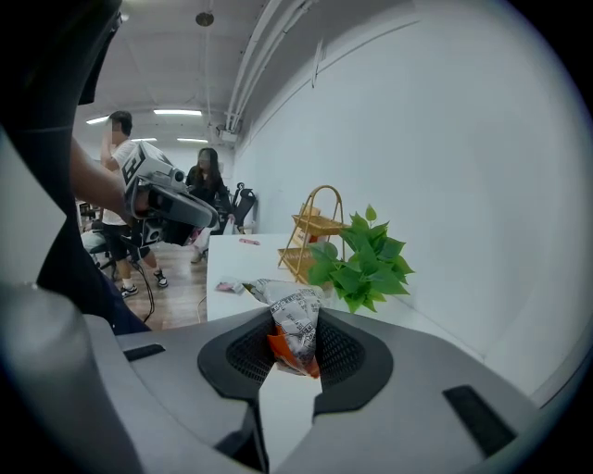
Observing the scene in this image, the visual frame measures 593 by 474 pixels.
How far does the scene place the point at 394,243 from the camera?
31.3 cm

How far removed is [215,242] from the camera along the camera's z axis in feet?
2.312

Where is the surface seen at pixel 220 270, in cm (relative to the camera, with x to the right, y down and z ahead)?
(-28.3, 12.1, 47.7)

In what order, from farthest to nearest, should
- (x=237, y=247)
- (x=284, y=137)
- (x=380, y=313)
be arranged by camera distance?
1. (x=284, y=137)
2. (x=237, y=247)
3. (x=380, y=313)

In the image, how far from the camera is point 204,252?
1.906 meters

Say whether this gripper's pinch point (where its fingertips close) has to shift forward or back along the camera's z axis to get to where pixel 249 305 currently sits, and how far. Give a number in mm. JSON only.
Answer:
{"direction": "forward", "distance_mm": 250}

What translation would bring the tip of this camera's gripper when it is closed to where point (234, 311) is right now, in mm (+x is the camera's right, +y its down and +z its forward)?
(-156, 139, 218)

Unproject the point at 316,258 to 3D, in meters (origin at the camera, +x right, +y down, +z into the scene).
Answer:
(0.045, 0.047, 0.319)

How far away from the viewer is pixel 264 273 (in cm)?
50.9

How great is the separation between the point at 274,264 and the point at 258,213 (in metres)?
1.638

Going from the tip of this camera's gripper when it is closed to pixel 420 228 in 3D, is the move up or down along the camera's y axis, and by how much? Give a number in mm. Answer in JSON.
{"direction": "up", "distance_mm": 87}

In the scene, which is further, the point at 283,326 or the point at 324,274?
the point at 324,274

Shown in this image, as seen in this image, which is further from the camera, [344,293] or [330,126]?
[330,126]

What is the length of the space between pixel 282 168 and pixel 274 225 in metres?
0.607

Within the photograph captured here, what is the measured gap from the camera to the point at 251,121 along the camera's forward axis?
2735 millimetres

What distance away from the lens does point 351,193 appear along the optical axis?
0.640 meters

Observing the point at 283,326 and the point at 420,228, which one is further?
the point at 420,228

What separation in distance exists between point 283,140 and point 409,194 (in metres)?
1.352

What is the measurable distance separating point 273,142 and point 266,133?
1.621 feet

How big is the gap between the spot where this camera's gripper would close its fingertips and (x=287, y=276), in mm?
420

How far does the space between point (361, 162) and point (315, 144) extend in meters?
0.447

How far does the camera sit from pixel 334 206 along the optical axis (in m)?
0.753

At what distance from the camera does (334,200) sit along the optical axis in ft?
2.441

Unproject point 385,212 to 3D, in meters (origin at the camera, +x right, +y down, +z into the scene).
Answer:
(0.351, -0.102, 0.492)

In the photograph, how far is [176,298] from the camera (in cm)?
105.2

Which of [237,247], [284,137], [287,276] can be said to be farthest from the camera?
[284,137]

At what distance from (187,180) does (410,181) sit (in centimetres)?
202.8
